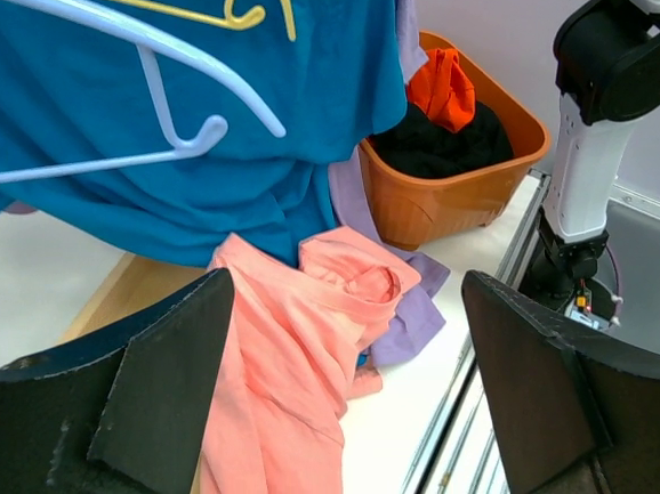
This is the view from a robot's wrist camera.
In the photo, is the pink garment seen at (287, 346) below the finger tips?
Yes.
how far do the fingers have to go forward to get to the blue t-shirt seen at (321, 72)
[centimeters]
29.5 centimeters forward.
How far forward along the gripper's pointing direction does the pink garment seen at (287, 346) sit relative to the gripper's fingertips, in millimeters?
Approx. 106 millimeters.
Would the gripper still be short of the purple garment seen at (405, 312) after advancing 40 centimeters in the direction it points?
no
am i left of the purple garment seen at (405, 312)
yes
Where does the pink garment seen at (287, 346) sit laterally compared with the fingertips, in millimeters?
Best guess: 66 millimeters left.
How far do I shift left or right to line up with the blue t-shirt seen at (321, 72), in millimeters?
My estimate is 33 millimeters left.
